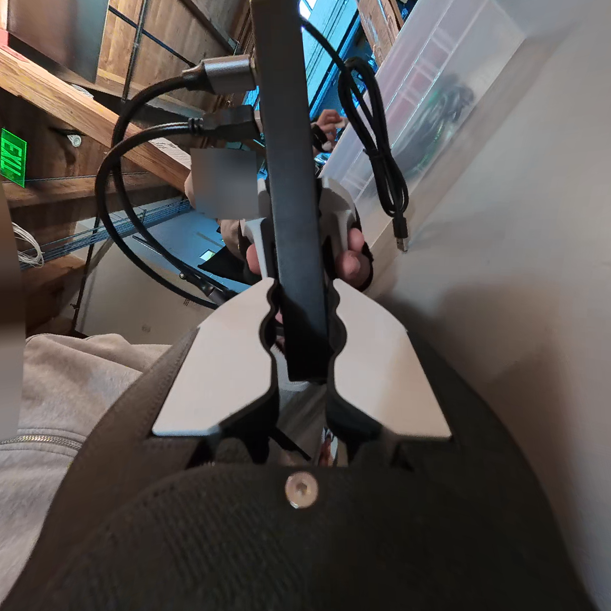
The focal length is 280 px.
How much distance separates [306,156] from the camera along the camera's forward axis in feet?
0.38

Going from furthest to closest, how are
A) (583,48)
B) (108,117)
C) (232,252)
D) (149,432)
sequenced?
(108,117) → (232,252) → (583,48) → (149,432)

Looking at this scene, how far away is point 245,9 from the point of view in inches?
184.48

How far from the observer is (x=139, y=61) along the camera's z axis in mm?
3391

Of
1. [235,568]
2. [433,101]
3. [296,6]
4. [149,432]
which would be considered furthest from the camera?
[433,101]

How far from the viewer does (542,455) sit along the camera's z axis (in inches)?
3.57

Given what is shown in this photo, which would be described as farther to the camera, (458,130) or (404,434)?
(458,130)

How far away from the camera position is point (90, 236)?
334.7 cm

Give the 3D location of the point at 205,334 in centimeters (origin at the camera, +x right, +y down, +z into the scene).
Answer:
(-3.3, 0.9, 9.2)

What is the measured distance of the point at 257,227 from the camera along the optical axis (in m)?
0.15

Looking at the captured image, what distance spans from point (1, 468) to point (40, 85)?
2.39 meters

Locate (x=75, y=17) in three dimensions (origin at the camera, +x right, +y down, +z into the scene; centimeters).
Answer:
(-137.9, -173.1, 161.0)

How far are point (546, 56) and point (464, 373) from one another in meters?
0.26

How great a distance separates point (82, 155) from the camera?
3346 millimetres

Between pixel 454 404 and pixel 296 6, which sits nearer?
pixel 454 404

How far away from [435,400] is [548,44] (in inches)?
12.14

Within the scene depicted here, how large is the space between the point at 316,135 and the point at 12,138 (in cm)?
271.8

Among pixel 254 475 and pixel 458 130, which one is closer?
pixel 254 475

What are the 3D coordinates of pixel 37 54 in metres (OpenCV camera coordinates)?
(-1.852, -1.740, 1.863)

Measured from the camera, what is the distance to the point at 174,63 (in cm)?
396.8

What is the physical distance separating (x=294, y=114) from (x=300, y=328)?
0.09m

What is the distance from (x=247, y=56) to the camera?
0.12 metres

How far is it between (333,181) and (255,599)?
146mm
